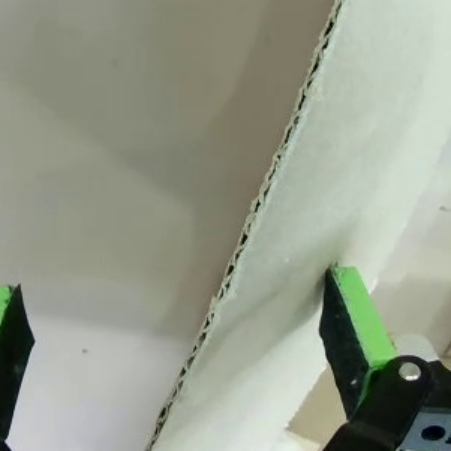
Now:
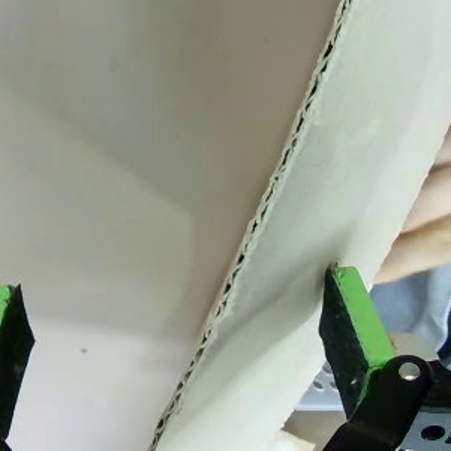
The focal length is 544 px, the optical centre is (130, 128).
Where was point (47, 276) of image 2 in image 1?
[47, 276]
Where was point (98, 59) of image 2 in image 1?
[99, 58]
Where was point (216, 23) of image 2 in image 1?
[218, 22]
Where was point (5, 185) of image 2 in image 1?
[5, 184]
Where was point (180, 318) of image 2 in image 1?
[181, 318]
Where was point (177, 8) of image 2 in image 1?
[179, 7]
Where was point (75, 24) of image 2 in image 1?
[76, 23]
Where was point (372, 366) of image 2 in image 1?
on the gripper
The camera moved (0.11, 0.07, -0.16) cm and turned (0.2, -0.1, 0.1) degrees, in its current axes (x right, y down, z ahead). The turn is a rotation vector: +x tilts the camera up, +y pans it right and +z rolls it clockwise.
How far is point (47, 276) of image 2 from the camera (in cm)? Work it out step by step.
In image 1: (47, 276)
Lens distortion: too large to triangulate
Depth by eye ~ 29.4 cm
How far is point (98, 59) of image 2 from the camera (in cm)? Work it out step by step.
In image 1: (99, 58)
Lens distortion: small
With the camera's turn undone = (99, 58) rotated by (-0.2, 0.1, -0.1) degrees = (100, 60)
Disparity in x = 100 - 98 = 2 px, too small to triangulate
Depth by eye ~ 25.5 cm
